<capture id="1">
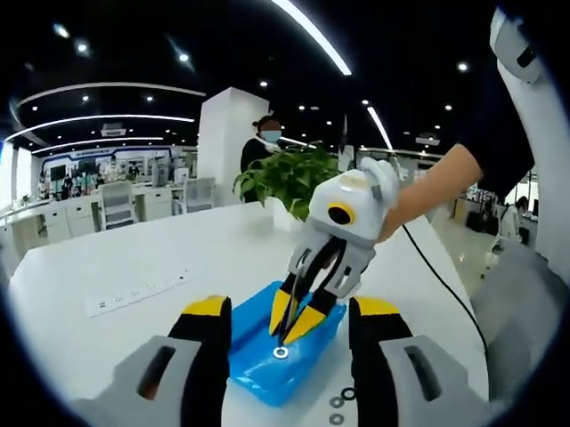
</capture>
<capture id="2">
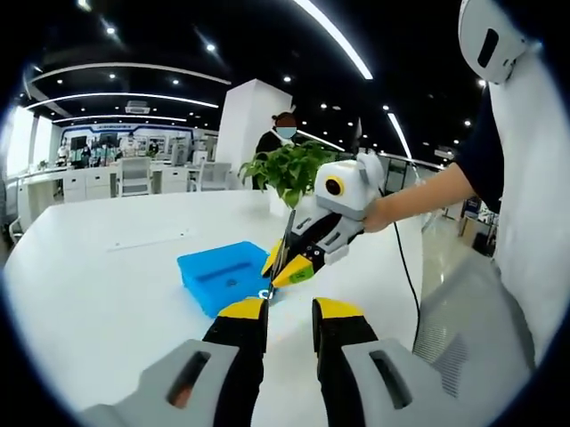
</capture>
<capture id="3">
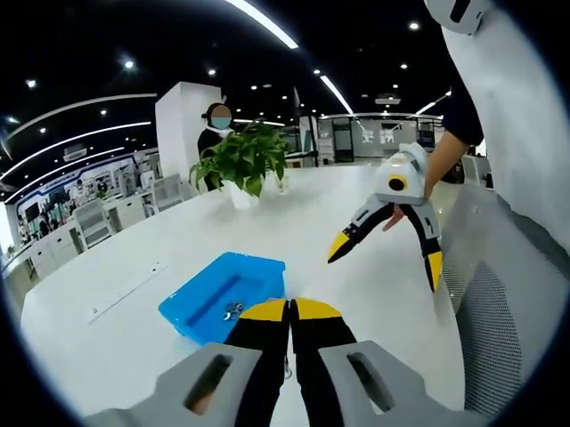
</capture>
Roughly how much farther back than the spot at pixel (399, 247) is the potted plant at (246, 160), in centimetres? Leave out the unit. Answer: 21.4
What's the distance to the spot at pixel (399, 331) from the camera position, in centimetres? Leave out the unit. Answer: 17.3
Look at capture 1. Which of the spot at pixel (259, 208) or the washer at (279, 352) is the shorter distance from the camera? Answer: washer at (279, 352)
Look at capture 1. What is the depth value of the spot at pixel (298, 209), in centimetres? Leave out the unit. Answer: 62.1
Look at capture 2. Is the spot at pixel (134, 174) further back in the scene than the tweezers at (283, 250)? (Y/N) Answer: Y.
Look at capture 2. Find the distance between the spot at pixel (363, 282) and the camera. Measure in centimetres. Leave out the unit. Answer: 38.8
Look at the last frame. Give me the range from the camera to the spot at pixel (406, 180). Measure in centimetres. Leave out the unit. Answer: 21.0
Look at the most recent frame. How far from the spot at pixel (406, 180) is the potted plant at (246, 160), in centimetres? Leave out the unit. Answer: 47.4
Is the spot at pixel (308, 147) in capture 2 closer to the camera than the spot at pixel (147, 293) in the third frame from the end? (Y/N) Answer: N.
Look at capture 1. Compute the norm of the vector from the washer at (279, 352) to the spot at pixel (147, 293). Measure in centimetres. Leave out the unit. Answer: 27.7
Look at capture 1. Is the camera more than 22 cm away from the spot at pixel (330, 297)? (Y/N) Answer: N.
